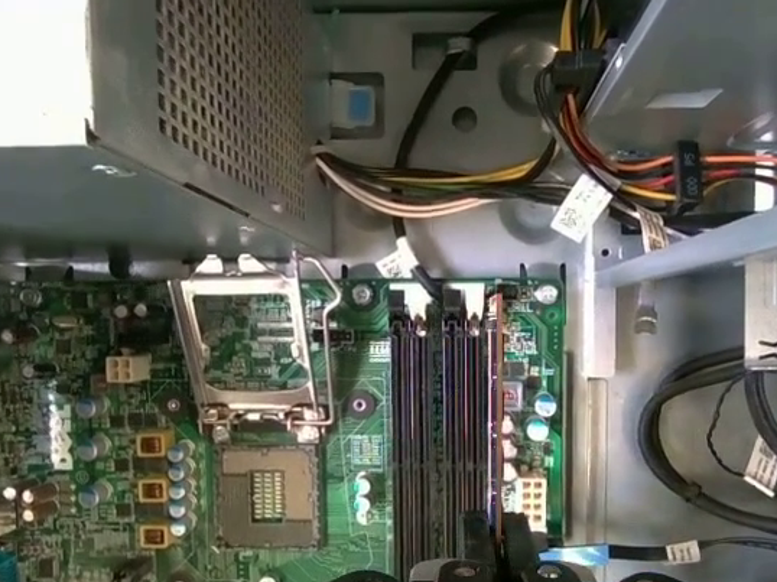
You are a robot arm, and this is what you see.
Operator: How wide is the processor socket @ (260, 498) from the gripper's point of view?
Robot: From the image, the width of the processor socket @ (260, 498) is estimated at 3.9 centimetres.
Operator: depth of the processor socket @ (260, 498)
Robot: The processor socket @ (260, 498) lies at roughly 22.7 centimetres from the camera.
